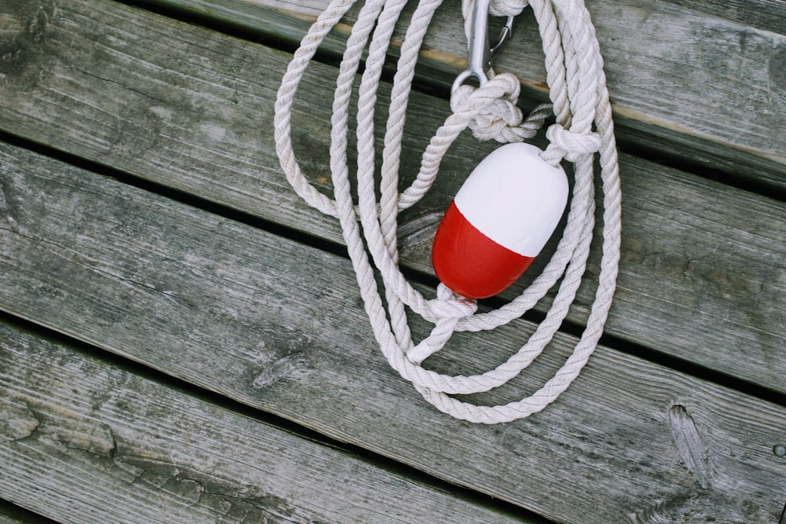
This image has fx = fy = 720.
Not the pixel distance, the real one: how far is the rope knot near x=495, y=110 from the red and white buoy near x=499, y=221?
4.0 inches
Work out how far the rope knot near x=495, y=110 is from the camera's viewpoint.
23.3 inches
Give the depth of the red and white buoy near x=499, y=221 relative to the camera.
21.8 inches
